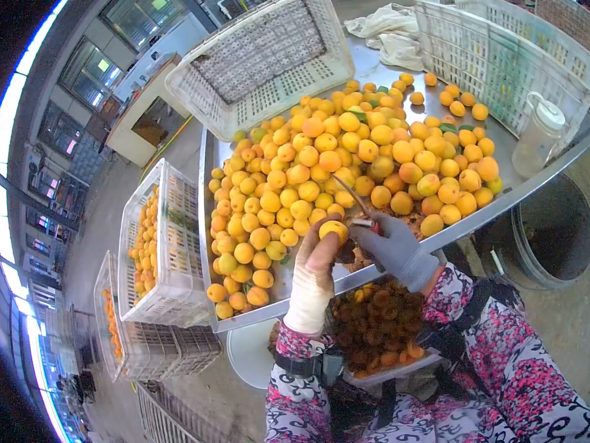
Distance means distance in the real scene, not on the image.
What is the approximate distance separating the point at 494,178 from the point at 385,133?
240 millimetres

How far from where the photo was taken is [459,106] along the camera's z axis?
396 millimetres

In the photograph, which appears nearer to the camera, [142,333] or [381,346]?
[381,346]

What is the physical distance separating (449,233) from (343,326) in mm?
375

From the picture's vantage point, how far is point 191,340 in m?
0.81

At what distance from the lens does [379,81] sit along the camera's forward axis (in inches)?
22.87

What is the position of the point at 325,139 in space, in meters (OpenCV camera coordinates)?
(0.060, -0.167, 0.439)

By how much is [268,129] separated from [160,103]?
2668 mm

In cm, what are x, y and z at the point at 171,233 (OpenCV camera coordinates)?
(-36.9, 3.4, 59.9)

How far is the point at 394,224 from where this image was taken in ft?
0.85

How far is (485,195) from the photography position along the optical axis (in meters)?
0.31

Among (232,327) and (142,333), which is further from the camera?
(142,333)

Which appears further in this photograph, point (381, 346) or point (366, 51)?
point (366, 51)

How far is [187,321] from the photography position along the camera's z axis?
2.348 ft

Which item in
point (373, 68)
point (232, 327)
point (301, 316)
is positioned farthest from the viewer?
point (373, 68)

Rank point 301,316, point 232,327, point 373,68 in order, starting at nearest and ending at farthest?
point 301,316 → point 232,327 → point 373,68

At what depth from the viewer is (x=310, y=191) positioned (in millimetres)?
463

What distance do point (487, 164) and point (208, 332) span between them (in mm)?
1181

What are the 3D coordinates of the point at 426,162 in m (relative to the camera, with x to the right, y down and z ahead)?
(0.247, -0.114, 0.366)

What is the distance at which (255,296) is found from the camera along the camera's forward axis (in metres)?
0.46

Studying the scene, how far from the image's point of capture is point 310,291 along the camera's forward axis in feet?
0.92

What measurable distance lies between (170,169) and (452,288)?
34.21 inches

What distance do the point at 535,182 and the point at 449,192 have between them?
0.22 m
